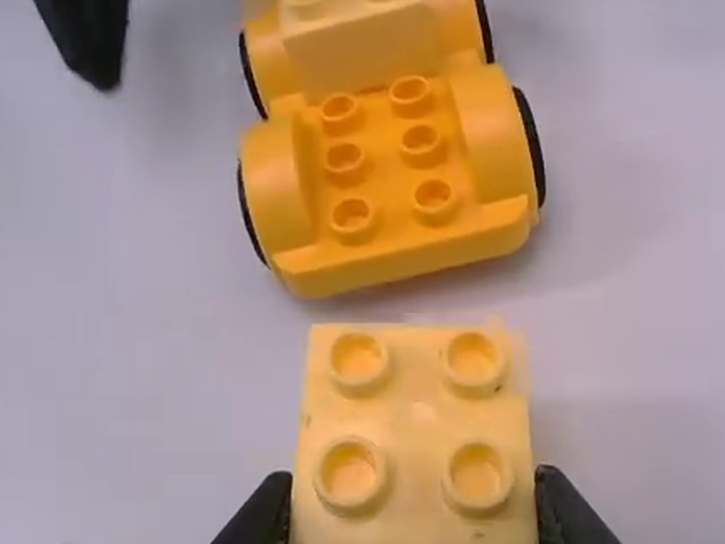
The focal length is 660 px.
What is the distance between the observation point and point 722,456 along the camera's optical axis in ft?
0.351

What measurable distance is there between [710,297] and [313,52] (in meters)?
0.096

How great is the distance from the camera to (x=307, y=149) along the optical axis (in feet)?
0.448

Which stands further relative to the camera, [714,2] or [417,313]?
[714,2]

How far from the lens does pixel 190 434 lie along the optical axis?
0.136 meters

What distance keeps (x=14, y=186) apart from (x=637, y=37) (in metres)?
0.184

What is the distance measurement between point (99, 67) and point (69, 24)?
0.42 inches

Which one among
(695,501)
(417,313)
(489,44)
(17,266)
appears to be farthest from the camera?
(17,266)

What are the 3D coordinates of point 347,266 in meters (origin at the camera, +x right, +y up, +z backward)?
(-0.003, 0.001, -0.128)

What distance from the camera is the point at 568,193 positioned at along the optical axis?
0.148m

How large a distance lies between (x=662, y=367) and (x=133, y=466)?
10.5cm

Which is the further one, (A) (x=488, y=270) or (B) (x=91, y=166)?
(B) (x=91, y=166)

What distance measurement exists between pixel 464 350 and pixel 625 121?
0.302 ft

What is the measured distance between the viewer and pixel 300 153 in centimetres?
13.3

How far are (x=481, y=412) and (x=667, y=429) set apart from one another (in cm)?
4.4

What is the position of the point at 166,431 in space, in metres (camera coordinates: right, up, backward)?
(-0.040, -0.033, -0.138)

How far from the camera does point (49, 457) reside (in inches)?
5.56

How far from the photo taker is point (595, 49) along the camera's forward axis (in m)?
0.174

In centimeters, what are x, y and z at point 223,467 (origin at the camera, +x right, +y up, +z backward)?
(-2.7, -3.8, -13.0)

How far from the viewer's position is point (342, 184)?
134 millimetres

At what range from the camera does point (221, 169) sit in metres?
0.182

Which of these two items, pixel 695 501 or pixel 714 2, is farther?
pixel 714 2

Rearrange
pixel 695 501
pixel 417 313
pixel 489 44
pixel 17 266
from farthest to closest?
1. pixel 17 266
2. pixel 489 44
3. pixel 417 313
4. pixel 695 501
